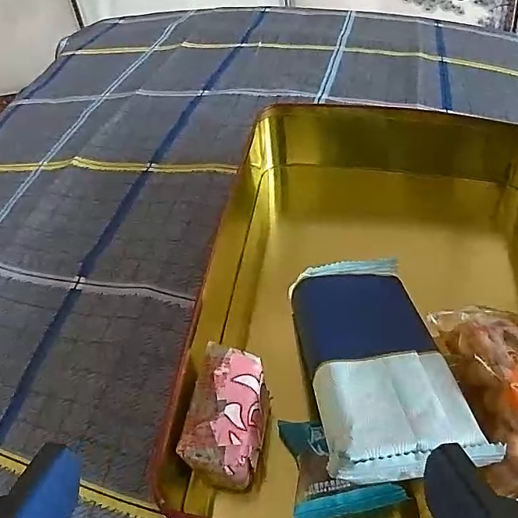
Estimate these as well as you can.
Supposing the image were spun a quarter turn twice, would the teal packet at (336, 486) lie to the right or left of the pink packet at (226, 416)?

left

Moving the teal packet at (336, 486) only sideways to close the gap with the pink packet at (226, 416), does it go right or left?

left

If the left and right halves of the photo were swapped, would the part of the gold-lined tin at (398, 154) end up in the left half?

yes

